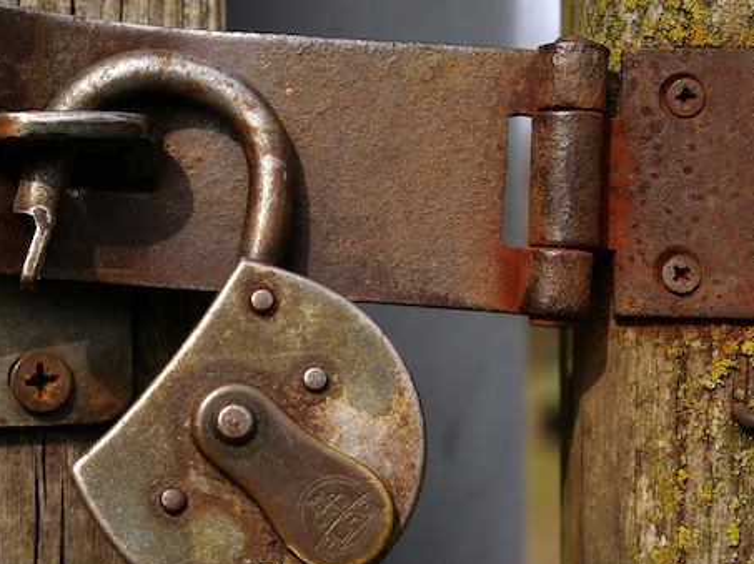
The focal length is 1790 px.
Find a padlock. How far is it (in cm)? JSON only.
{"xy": [252, 401], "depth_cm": 24.6}
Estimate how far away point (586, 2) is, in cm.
26.7
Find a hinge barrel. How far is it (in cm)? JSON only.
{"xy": [565, 180], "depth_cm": 25.4}
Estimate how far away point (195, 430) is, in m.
0.246
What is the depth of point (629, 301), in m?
0.258
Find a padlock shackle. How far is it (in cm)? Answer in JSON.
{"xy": [202, 94], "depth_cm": 25.6}
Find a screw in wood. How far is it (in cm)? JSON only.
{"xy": [40, 381], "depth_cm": 26.8}
